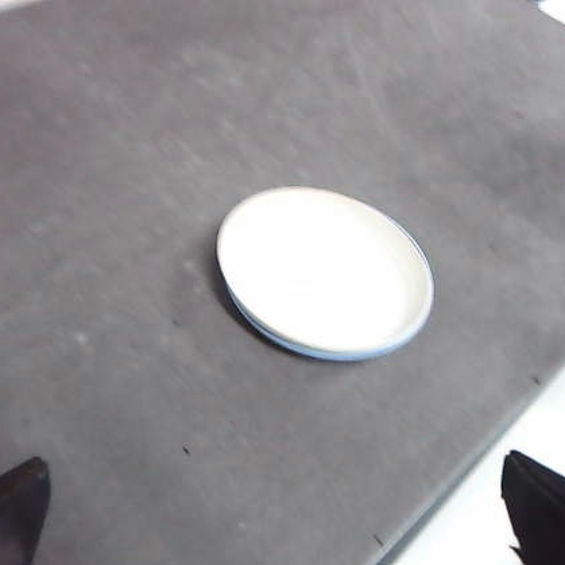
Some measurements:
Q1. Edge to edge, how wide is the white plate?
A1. 205 millimeters

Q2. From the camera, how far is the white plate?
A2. 588 millimeters

